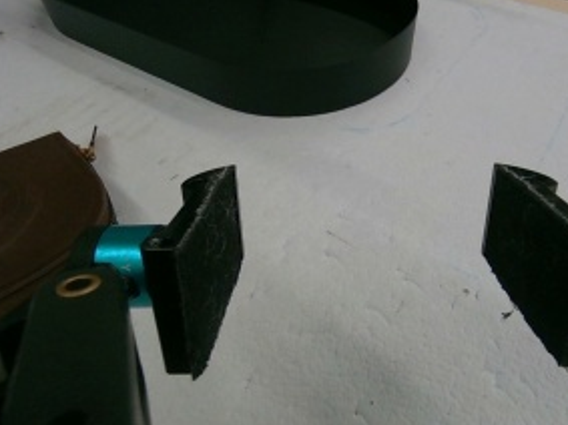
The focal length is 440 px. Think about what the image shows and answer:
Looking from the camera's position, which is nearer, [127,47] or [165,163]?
[165,163]

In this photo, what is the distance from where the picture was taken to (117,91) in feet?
0.905

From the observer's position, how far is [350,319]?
0.160m

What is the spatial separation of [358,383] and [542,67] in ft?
0.758

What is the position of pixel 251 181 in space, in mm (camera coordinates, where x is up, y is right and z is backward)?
(15, -15, -214)

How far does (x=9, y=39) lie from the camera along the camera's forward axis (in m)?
0.333

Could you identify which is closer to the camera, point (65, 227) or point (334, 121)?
point (65, 227)

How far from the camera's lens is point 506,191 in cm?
9.5

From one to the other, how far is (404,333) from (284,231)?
0.067 meters

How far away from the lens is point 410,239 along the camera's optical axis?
0.596ft

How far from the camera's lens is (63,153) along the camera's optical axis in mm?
200

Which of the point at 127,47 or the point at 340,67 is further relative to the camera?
the point at 127,47

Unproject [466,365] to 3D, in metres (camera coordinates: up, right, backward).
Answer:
(-0.053, 0.063, -0.144)

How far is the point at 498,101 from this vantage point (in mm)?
238

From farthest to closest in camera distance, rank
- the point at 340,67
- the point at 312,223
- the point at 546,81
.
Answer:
the point at 546,81
the point at 340,67
the point at 312,223

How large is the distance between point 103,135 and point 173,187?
63 millimetres

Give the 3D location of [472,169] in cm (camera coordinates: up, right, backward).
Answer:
(2.1, 9.2, -20.5)

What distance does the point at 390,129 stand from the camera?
230mm

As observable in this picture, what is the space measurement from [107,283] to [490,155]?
19.5cm

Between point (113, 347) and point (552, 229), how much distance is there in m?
0.076

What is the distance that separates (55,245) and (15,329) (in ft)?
0.331

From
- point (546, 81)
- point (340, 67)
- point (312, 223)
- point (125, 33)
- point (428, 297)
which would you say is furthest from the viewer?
point (125, 33)

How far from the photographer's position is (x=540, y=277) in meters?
0.081
